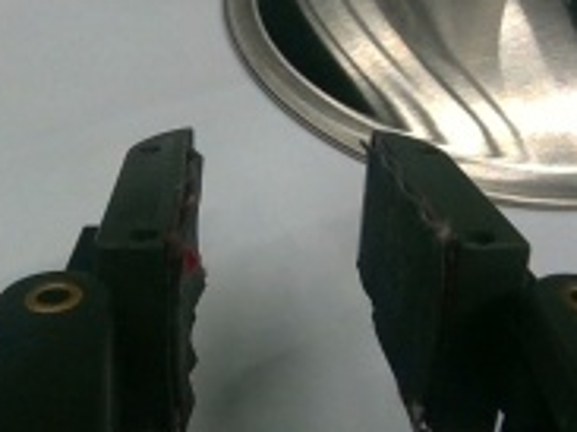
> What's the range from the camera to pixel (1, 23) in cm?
About 18.1 centimetres from the camera.
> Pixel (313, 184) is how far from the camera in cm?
It's about 15.5 centimetres away.
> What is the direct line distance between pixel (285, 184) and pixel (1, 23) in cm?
My estimate is 9.5 centimetres.
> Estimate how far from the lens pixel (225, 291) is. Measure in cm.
13.6 centimetres, roughly.
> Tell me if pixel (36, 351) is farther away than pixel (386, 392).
No
